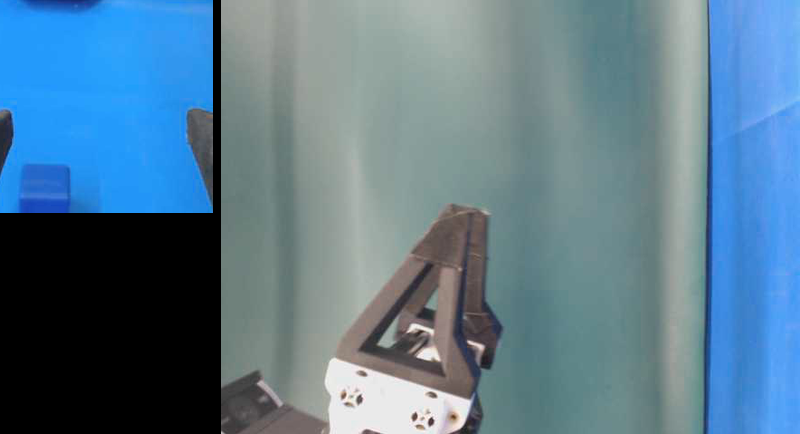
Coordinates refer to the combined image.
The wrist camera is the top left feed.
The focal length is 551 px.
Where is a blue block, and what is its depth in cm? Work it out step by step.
Location: (45, 197)
Edges: (20, 196), (70, 196)
Size in pixels = 70 - 20 = 50 px
True size ≈ 3.7 cm
Depth = focal length * true size / size in pixels = 551 * 3.7 / 50 = 40.8 cm
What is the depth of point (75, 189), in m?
0.473
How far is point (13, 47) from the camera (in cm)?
62.1
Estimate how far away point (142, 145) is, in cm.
52.5
